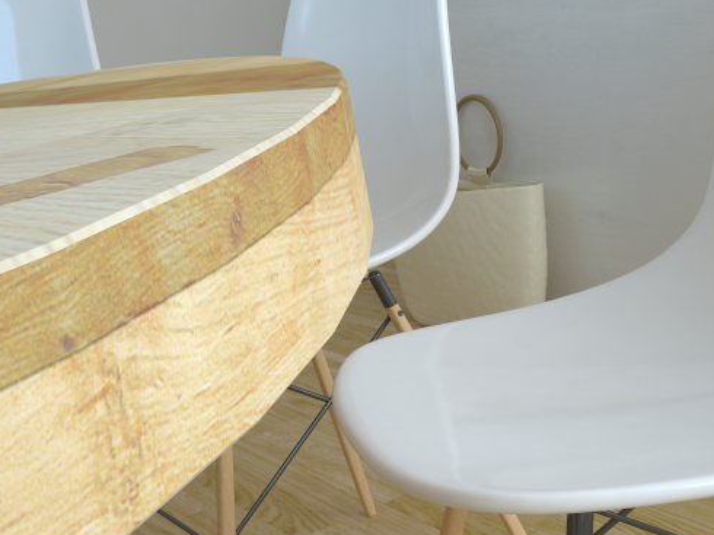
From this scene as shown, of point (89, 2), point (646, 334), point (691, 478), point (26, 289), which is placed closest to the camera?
point (26, 289)

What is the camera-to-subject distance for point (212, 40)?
5.05m

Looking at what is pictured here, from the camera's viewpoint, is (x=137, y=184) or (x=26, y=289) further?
(x=137, y=184)

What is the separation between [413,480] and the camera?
0.77 m

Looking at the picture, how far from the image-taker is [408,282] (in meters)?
2.84

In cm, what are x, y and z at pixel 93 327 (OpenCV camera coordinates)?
(-6, 1, 27)

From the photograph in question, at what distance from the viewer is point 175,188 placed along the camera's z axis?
310 mm

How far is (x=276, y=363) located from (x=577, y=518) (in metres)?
0.49

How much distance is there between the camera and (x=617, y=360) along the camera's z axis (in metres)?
1.00

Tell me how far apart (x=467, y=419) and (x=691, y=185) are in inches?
57.6

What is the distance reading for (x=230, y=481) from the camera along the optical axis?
1390 mm

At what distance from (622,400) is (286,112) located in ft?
1.79

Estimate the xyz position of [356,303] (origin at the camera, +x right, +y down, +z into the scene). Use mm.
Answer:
(-4, 88, 3159)

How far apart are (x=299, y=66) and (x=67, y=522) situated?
0.47 meters

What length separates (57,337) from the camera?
26 cm

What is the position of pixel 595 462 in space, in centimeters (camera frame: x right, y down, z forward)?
(14, 12, 79)

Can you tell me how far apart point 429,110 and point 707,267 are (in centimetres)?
48

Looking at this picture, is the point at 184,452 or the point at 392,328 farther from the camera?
the point at 392,328

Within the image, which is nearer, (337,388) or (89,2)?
(337,388)

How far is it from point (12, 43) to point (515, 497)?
5.91 ft

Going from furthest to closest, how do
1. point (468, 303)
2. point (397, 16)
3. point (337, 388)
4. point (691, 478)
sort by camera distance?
point (468, 303) → point (397, 16) → point (337, 388) → point (691, 478)

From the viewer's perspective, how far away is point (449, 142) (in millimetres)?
1430

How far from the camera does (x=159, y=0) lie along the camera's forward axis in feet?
16.1
